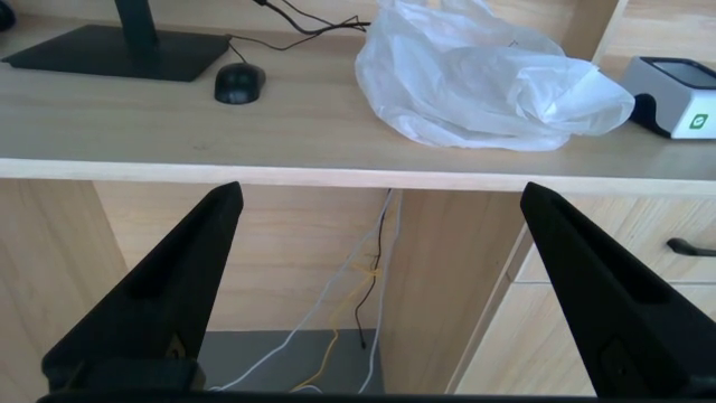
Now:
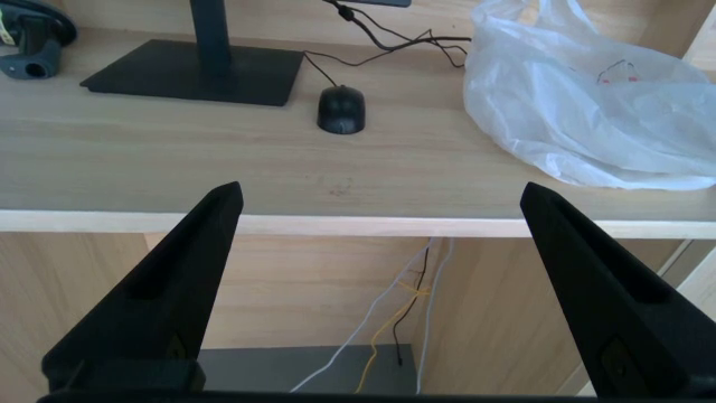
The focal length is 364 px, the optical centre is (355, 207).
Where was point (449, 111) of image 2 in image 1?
[350, 87]
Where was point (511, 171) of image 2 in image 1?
[375, 134]
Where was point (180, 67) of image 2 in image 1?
[107, 49]
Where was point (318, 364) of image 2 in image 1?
[281, 345]
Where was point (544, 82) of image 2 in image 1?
[403, 53]
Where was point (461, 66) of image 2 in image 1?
hidden
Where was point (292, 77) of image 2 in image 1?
[211, 58]
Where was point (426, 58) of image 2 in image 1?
[352, 43]
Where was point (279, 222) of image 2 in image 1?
[133, 168]
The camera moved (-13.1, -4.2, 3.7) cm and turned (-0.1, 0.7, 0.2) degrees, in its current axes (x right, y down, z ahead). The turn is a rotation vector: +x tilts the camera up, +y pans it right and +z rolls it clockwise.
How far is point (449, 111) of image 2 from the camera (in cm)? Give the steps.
Match in image 1: (350, 87)
Lens distortion: small
With the camera's turn undone = (350, 87) rotated by (0.1, -0.7, -0.2) degrees = (345, 86)
Shift in x = 345 - 449 = -104 px
Pixels from centre = 345 - 355 = -10 px
Depth = (focal length * move right - pixels from centre * move ahead) / shift = (364 * (-13.1) - (-10) * 3.7) / (-104) = (-4768.4 - (-37)) / (-104) = -4731.4 / (-104) = 45.5 cm
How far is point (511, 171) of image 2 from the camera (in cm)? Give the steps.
Match in image 1: (375, 134)
Lens distortion: small
With the camera's turn undone = (375, 134) rotated by (0.1, -0.7, -0.2) degrees = (370, 133)
Shift in x = 370 - 511 = -141 px
Pixels from centre = 370 - 355 = 15 px
Depth = (focal length * move right - pixels from centre * move ahead) / shift = (364 * (-13.1) - 15 * 3.7) / (-141) = (-4768.4 - 55.5) / (-141) = -4823.9 / (-141) = 34.2 cm
